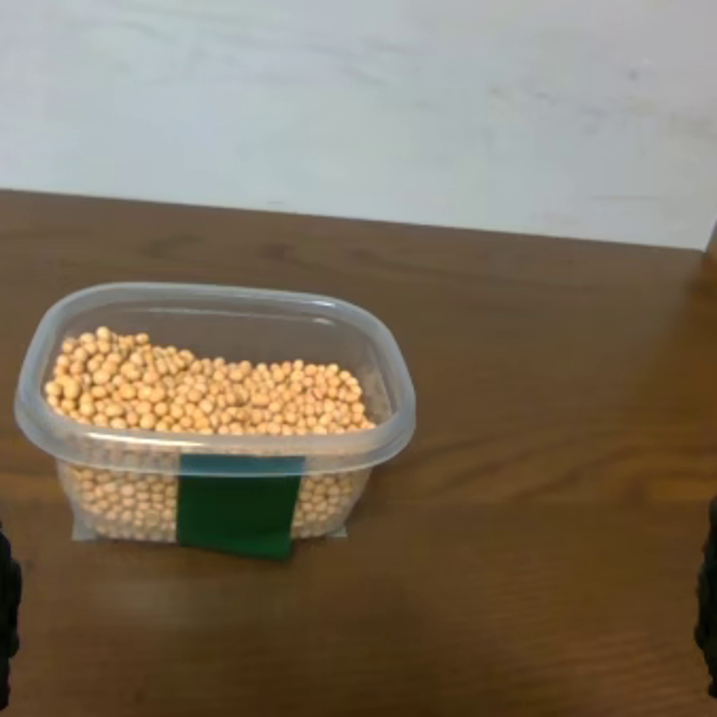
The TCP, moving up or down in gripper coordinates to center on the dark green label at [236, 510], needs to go 10.8 centimetres down.
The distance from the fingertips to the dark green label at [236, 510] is 19.0 centimetres.
